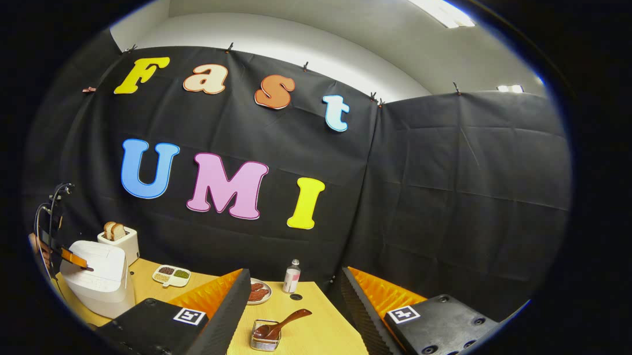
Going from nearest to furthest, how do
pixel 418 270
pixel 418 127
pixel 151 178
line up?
1. pixel 151 178
2. pixel 418 270
3. pixel 418 127

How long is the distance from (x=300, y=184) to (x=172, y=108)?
0.81m

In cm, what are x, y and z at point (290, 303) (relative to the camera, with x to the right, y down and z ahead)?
(-8.4, 55.9, 56.4)

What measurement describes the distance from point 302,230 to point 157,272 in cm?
76.8

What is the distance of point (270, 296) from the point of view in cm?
56.0

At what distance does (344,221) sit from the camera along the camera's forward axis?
3.543 feet

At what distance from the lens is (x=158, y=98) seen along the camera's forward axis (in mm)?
597

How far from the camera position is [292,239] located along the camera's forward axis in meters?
0.92

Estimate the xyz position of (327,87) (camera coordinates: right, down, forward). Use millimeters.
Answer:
(92, -676, 1102)

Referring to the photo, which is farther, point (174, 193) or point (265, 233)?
point (265, 233)

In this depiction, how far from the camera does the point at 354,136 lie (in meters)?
1.17

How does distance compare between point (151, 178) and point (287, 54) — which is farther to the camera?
point (287, 54)

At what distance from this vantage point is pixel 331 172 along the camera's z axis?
1.05 m

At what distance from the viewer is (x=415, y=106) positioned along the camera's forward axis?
3.344 ft

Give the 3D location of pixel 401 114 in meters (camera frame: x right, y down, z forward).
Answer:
(0.581, -0.478, 1.088)

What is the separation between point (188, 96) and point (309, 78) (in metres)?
0.73

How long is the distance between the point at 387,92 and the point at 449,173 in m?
1.12

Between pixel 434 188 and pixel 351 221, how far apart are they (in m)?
0.55

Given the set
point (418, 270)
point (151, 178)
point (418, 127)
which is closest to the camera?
point (151, 178)

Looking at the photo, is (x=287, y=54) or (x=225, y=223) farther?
(x=287, y=54)

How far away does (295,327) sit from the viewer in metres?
0.41

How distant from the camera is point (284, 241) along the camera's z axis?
2.961ft

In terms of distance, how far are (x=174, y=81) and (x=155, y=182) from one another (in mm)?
612
